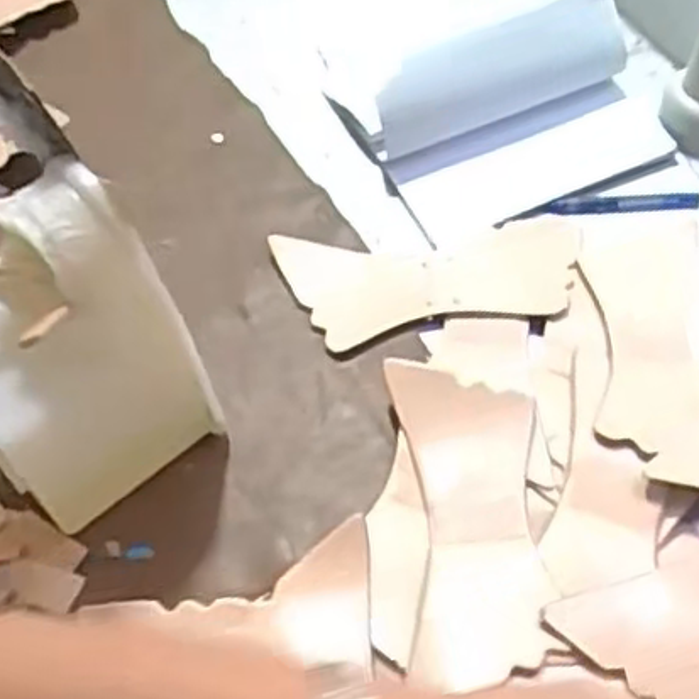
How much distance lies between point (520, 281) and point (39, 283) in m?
0.32

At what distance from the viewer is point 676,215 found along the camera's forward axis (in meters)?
0.76

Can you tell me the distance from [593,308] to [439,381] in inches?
5.09

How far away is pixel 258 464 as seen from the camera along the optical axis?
2.202ft

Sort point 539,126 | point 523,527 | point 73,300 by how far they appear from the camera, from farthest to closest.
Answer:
point 539,126, point 523,527, point 73,300

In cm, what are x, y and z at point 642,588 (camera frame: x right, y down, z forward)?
(16.5, 13.4, 59.4)

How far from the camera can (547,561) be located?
60.9 centimetres

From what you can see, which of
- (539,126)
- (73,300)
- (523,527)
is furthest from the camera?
(539,126)

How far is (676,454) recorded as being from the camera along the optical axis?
2.063ft

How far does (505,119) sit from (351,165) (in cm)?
12.4

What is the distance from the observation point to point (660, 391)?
66.9cm

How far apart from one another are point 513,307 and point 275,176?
227 millimetres

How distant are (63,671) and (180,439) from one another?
1.290 ft

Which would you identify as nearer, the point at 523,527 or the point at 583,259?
the point at 523,527

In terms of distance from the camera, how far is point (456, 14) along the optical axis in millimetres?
937

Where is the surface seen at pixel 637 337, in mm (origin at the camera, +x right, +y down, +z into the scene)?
(192, -8, 695)

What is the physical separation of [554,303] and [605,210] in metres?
0.11

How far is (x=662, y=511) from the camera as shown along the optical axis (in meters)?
0.61

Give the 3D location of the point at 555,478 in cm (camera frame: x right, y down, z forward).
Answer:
(12.5, 7.8, 63.8)

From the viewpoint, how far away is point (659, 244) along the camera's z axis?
0.74 m

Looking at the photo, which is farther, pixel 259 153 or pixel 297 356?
pixel 259 153

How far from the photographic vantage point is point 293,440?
0.68m

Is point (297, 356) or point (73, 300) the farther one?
point (297, 356)
